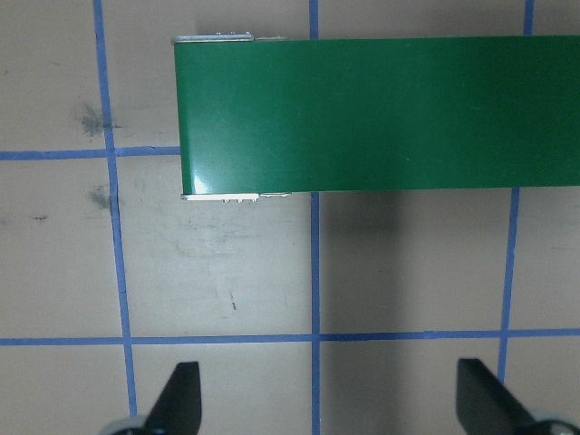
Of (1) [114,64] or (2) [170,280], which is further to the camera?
(2) [170,280]

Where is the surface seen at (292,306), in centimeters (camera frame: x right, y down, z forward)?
(-0.4, 11.6, 52.9)

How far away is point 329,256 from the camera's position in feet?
1.70

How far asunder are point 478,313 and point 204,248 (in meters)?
0.35

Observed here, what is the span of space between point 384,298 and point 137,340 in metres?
0.32

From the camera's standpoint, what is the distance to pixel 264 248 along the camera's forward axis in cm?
51.6

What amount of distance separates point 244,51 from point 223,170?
0.12m

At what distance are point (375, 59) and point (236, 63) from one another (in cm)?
13.8

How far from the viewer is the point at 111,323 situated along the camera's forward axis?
0.53m

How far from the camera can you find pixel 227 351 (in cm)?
53.9

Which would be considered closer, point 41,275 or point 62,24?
point 62,24

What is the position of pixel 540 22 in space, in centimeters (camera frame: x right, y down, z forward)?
(27.9, -21.9, 47.3)

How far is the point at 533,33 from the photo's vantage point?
1.559 feet

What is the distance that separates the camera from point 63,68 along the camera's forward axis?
0.48m

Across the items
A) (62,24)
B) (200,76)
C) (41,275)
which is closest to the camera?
(200,76)

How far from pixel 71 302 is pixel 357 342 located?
36.6cm

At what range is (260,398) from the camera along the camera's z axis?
0.55 metres

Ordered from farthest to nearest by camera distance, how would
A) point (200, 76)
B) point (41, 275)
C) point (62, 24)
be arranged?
point (41, 275) > point (62, 24) > point (200, 76)

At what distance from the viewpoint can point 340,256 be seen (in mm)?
518

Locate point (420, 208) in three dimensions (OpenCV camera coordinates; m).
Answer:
(0.152, -0.007, 0.509)

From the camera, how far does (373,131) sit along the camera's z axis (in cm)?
42.5

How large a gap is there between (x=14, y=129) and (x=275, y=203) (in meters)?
0.32

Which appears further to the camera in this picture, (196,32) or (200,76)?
(196,32)
